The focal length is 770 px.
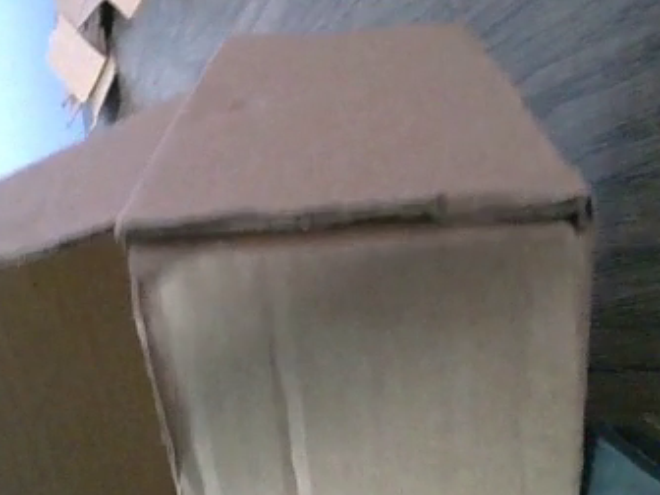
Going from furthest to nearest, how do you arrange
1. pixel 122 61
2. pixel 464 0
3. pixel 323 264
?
pixel 122 61 > pixel 464 0 > pixel 323 264

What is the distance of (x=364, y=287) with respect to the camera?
0.255 ft

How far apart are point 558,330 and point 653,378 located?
9.7cm

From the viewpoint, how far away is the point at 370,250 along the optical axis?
0.248ft

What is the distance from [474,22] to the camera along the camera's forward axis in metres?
0.195

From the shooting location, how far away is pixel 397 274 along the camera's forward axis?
77mm

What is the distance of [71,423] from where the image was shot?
0.125m

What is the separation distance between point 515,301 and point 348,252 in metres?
0.017

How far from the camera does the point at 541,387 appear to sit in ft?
0.273

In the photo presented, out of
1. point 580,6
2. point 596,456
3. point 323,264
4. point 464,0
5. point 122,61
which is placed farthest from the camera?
point 122,61

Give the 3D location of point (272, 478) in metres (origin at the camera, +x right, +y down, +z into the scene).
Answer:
(-0.007, 0.026, 0.088)

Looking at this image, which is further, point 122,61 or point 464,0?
point 122,61

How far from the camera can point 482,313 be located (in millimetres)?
79

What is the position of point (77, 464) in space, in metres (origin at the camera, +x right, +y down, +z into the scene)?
(-0.043, 0.037, 0.129)

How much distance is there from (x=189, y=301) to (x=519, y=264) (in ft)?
0.107

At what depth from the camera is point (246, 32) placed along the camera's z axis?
0.327 m

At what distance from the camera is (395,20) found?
0.225 meters

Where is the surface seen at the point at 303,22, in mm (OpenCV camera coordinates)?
(-10, -83, 278)

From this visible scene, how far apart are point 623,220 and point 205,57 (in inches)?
10.47

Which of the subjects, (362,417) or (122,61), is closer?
(362,417)

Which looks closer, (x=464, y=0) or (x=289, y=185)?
(x=289, y=185)

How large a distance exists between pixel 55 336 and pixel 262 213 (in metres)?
0.058
